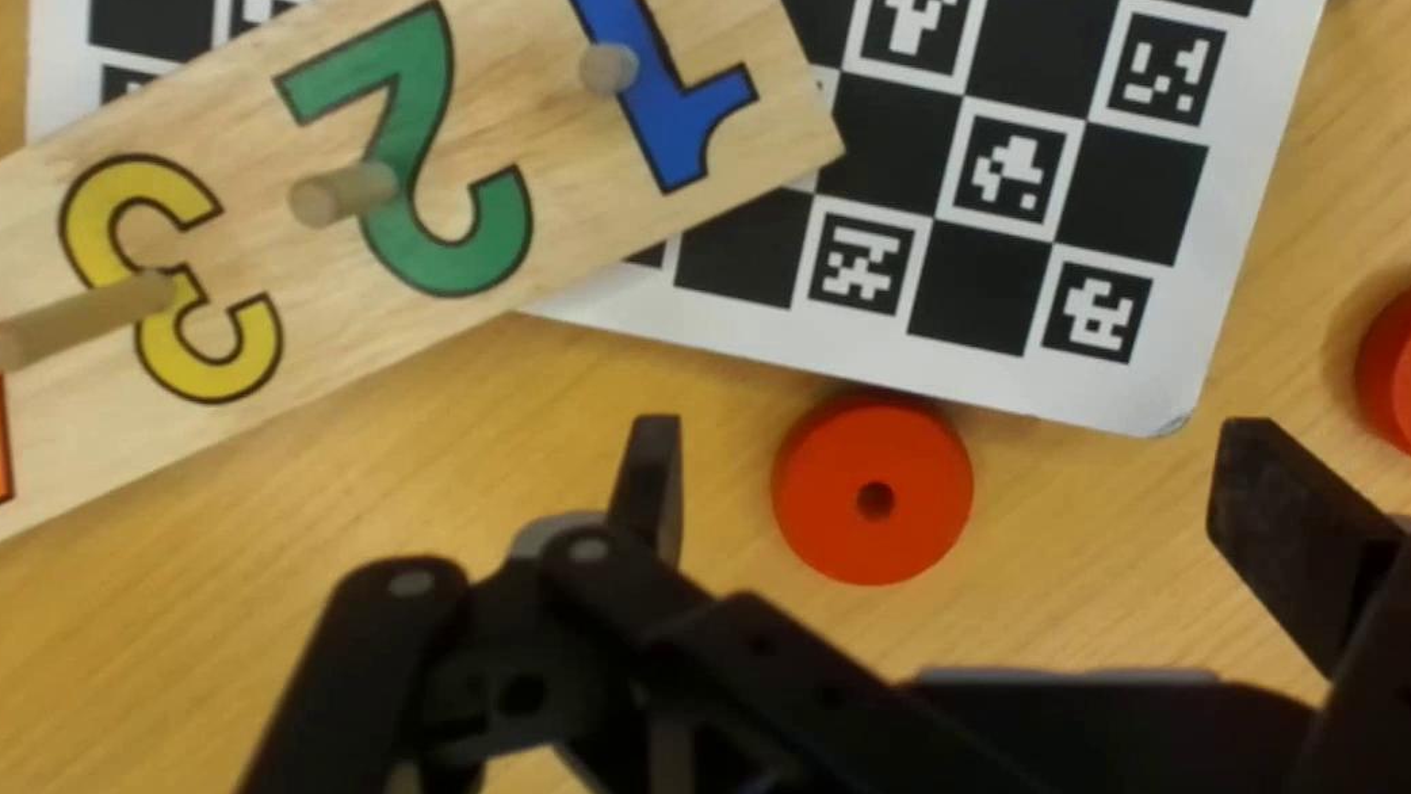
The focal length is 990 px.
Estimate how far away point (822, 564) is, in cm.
18.5
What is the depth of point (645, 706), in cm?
9.7
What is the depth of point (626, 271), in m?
0.166
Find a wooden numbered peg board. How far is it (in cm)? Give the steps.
Location: (413, 76)
Edges: (224, 48), (375, 369)
Span in the image = sqrt((375 - 224)^2 + (369 - 48)^2) = 355 px
Physical span: about 5.3 cm
Depth = focal length * physical span / span in the image = 990 * 5.3 / 355 = 14.8 cm
